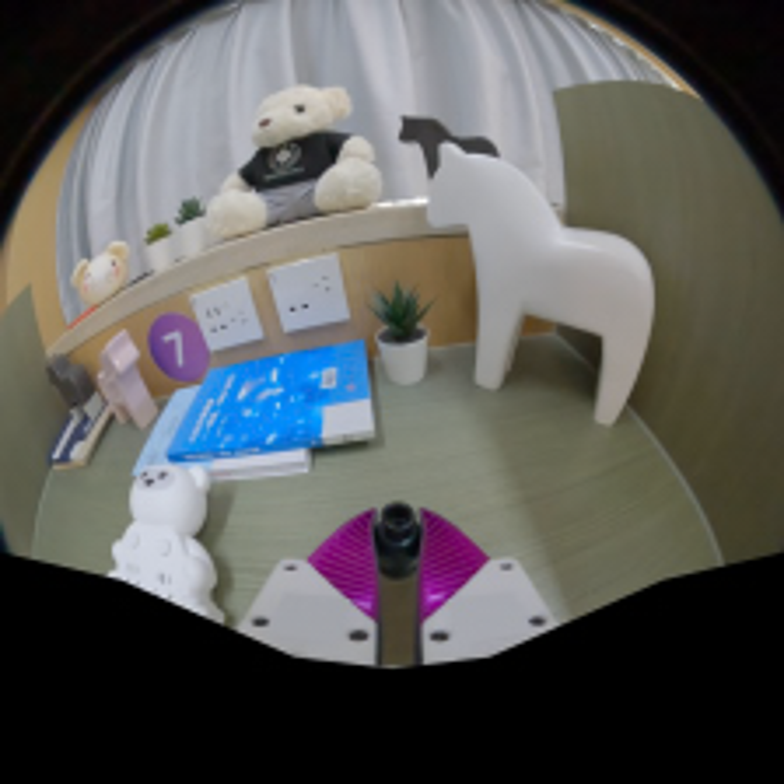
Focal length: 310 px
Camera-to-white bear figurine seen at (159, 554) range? 153mm
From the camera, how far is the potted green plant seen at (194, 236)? 352mm
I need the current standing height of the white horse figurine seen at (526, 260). 239mm
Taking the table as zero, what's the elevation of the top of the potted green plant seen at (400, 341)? 98mm
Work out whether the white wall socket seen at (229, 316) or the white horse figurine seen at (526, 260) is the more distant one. the white wall socket
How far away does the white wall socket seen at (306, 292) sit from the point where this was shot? 342mm
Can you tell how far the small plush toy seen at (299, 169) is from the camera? 311mm
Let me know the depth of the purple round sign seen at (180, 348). 363mm
